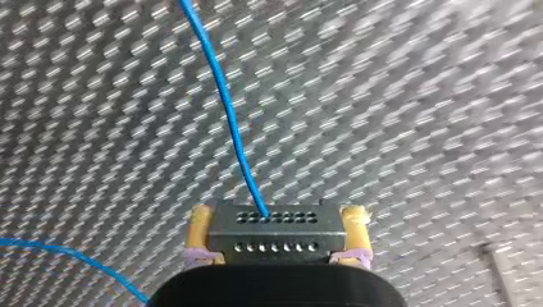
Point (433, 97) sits 23.7 cm from the camera.
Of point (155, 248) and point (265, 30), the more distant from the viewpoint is point (155, 248).
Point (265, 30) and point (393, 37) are 7.4 cm apart.
